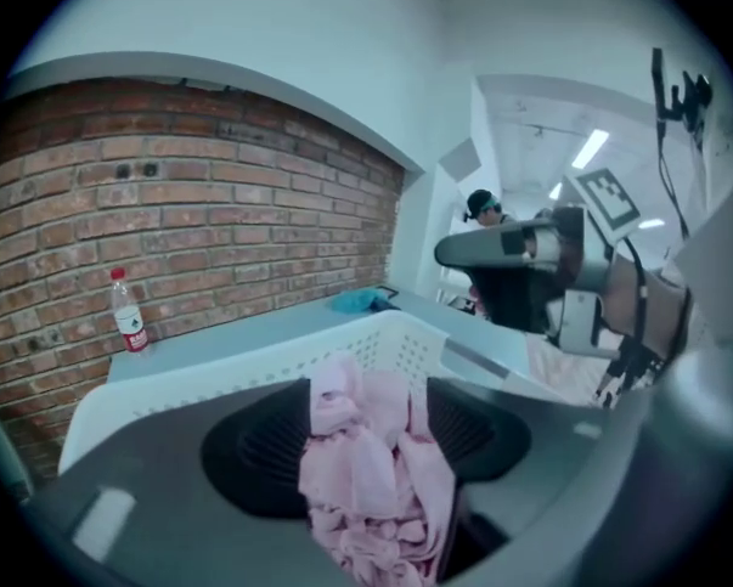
**From the camera, how far is the spot at pixel x=332, y=373? (Unit: m)**
Roughly 0.191 m

**If you stretched a string from the spot at pixel x=270, y=192 straight to the spot at pixel x=410, y=320, how long would it be? (Unit: m)**
Roughly 0.544 m

**Taking the spot at pixel x=410, y=320 as the reference, how far behind it is the spot at pixel x=224, y=258 in depth? (Unit: m)**
Roughly 0.201 m

**How far away from the viewer does the spot at pixel x=258, y=274 sit? (Unit: m)**
Roughly 0.541 m

